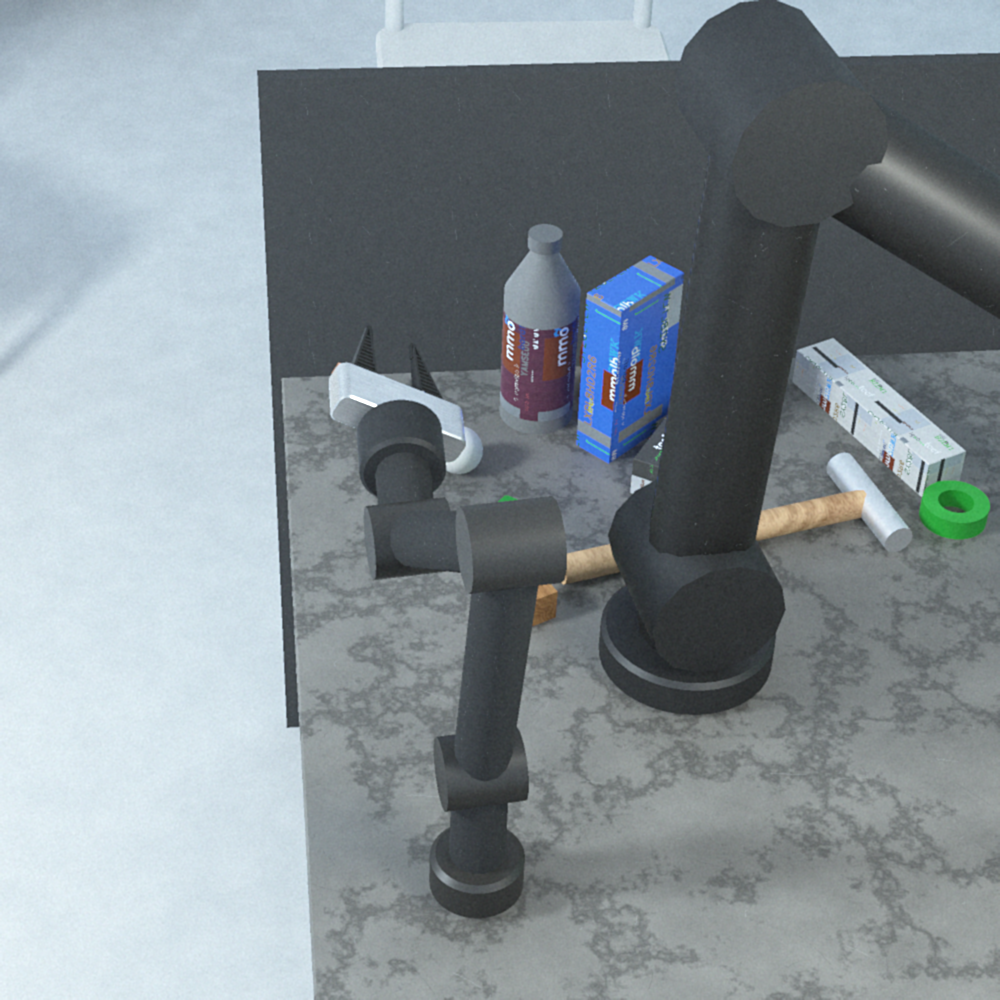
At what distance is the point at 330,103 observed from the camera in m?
2.152

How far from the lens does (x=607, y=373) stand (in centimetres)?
186.1

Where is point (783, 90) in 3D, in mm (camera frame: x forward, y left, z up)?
(1339, -179, 259)

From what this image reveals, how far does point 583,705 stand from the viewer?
1.679 m

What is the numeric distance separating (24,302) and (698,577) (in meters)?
2.094

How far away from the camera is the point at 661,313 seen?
186.4 centimetres

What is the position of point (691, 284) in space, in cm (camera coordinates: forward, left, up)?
(149.1, -13.5, 15.2)

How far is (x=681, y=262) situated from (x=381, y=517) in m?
0.946

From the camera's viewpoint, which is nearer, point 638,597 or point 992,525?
point 638,597

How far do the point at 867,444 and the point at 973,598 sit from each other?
8.36 inches

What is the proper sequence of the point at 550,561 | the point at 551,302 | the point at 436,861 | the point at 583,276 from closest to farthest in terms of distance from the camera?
the point at 550,561
the point at 436,861
the point at 551,302
the point at 583,276

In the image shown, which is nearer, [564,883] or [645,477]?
[564,883]

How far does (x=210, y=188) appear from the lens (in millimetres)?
3721

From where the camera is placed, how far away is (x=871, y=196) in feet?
4.586

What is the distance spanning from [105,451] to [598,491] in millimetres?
1424

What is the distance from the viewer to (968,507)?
187.6 centimetres

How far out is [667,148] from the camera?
2229mm
